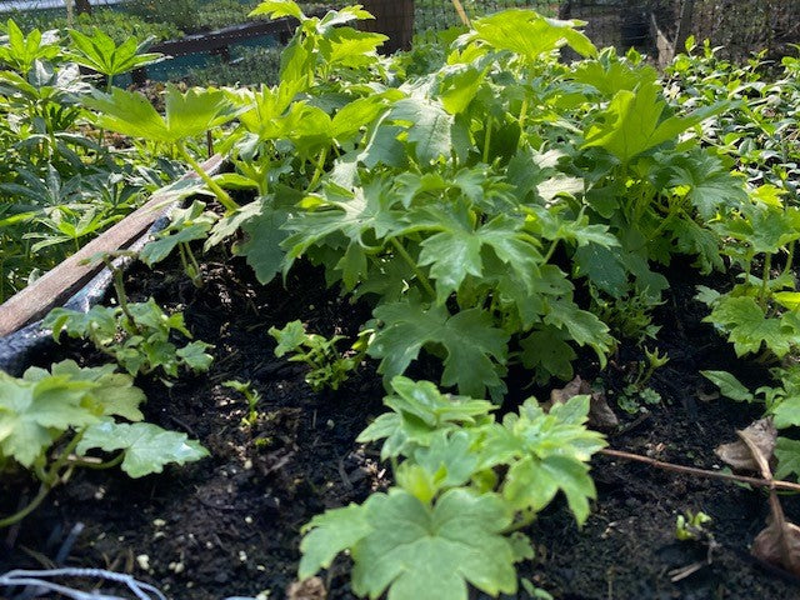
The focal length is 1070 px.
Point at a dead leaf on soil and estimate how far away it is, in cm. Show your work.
Pixel: (595, 403)
Endpoints: (554, 389), (619, 423)
Span in pixels = √((619 − 554)² + (423 − 389)²) = 73 px
Actual span ≈ 5.4 cm
Depth = focal length × actual span / span in pixels = 1070 × 5.4 / 73 = 79.2 cm
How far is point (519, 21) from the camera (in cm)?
85.0
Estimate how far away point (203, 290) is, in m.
0.914
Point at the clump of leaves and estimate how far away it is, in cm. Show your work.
Pixel: (134, 336)
Endpoints: (49, 314), (213, 358)
Span in pixels = √((213 − 49)² + (358 − 314)²) = 170 px
Actual span ≈ 12.5 cm
Depth = focal length × actual span / span in pixels = 1070 × 12.5 / 170 = 78.7 cm
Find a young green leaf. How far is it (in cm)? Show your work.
Pixel: (421, 416)
Endpoints: (359, 435), (490, 403)
Span in pixels = √((490 − 359)² + (435 − 403)²) = 135 px
Actual span ≈ 8.4 cm
Depth = focal length × actual span / span in pixels = 1070 × 8.4 / 135 = 66.6 cm
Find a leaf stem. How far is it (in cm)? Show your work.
Pixel: (120, 291)
Endpoints: (106, 255), (136, 331)
Span in pixels = √((136 − 106)² + (331 − 255)²) = 82 px
Actual span ≈ 6.1 cm
Depth = focal length × actual span / span in pixels = 1070 × 6.1 / 82 = 79.6 cm
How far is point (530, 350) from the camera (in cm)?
81.3
